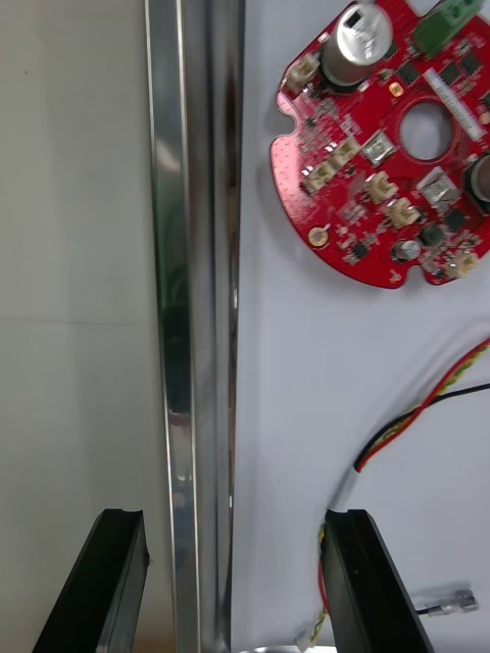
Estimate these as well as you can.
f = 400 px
please estimate depth for the round red circuit board at x=388, y=154 131 millimeters
Tell me which of the spot at pixel x=383, y=286 and the light table at x=296, y=372 is more distant from the lens. the light table at x=296, y=372
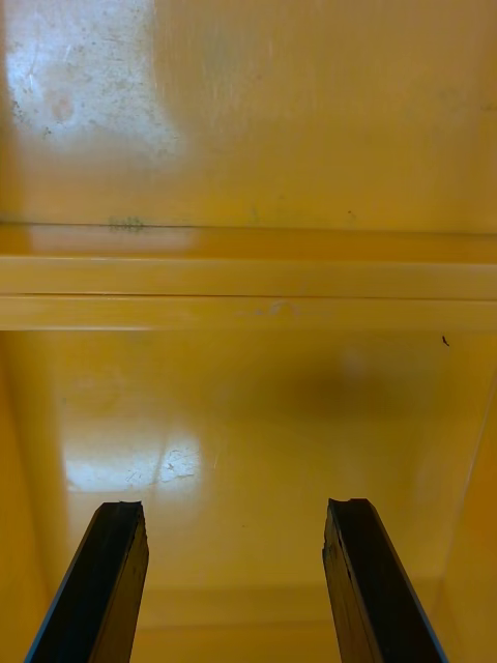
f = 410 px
please estimate depth for the orange-looking bin floor at x=250, y=415 256 millimeters
Tell me which of the spot at pixel x=48, y=474 and the spot at pixel x=21, y=126 is more distant from the lens. the spot at pixel x=48, y=474
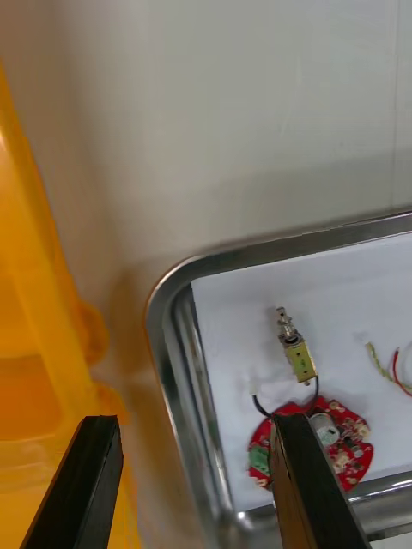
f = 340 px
please estimate depth for the circuit board at x=344, y=451 246 millimeters
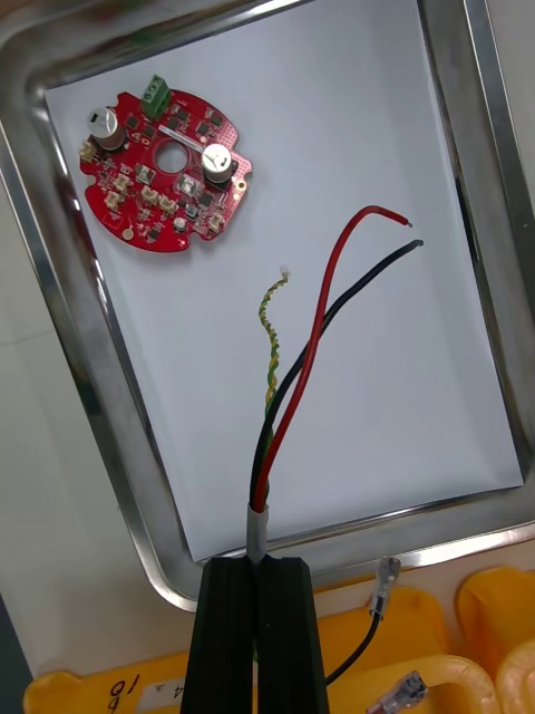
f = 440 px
please estimate depth for the round red circuit board at x=164, y=174 245 millimeters
